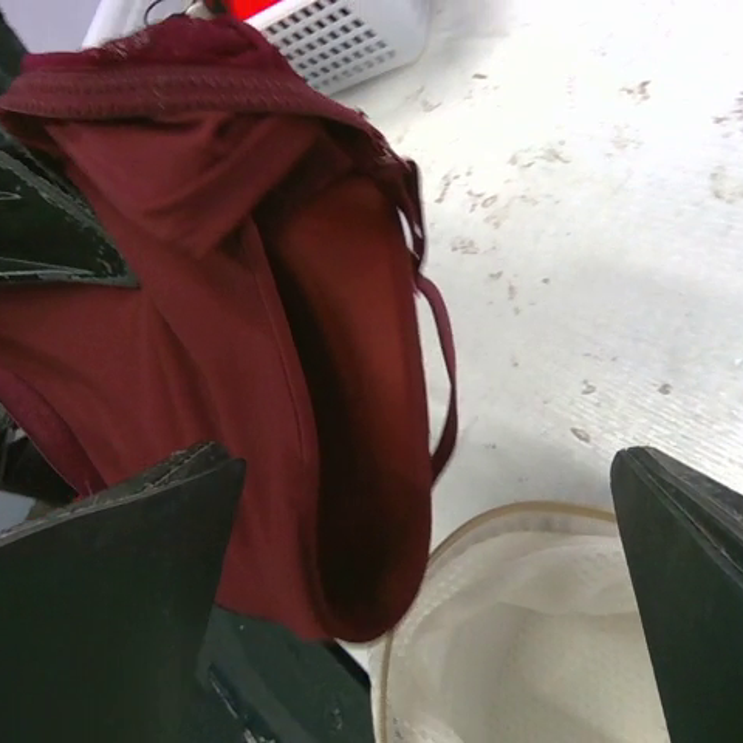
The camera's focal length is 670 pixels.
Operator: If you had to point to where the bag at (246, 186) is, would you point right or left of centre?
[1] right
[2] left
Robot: 2
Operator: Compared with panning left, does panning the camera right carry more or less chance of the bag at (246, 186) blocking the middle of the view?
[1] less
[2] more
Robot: 1
